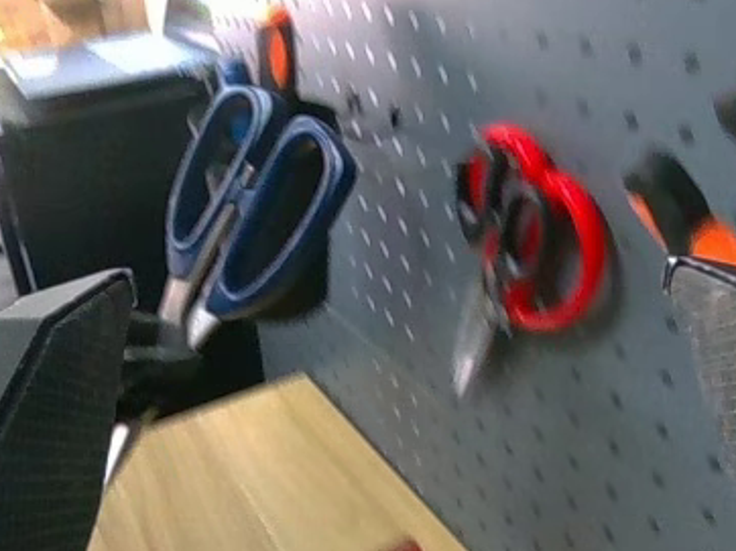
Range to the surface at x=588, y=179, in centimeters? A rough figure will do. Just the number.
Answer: 31
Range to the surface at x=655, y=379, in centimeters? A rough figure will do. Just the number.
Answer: 32
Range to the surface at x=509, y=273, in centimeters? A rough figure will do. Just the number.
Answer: 36
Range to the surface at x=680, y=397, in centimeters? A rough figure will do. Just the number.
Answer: 31
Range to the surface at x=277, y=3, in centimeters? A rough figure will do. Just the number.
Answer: 53
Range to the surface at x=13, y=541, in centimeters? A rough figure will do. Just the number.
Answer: 7
